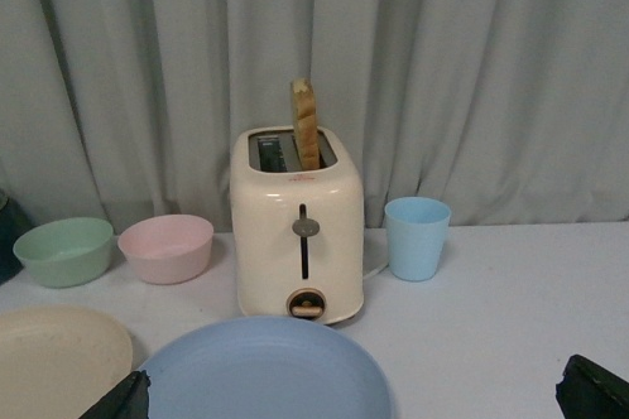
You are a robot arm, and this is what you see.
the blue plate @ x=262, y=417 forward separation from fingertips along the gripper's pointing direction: 227 millimeters
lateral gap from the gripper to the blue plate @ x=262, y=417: 36 millimeters to the left
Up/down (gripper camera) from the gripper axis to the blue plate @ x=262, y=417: Down
